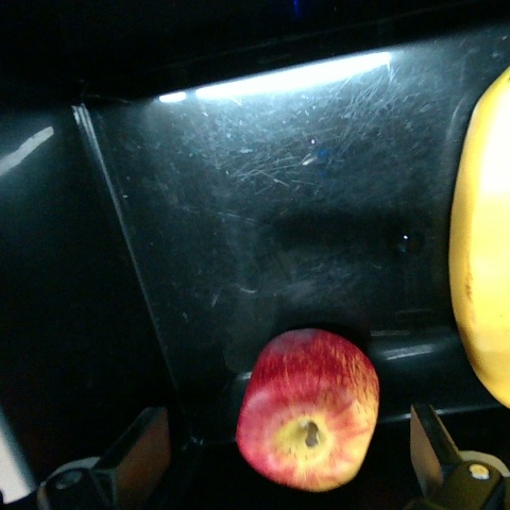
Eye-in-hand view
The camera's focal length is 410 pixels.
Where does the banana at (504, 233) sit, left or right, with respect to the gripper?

Right

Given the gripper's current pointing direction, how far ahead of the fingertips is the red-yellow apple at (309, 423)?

About 0.018 m

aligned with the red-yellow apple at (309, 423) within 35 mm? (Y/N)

Y

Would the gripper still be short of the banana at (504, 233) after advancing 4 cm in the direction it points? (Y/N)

N

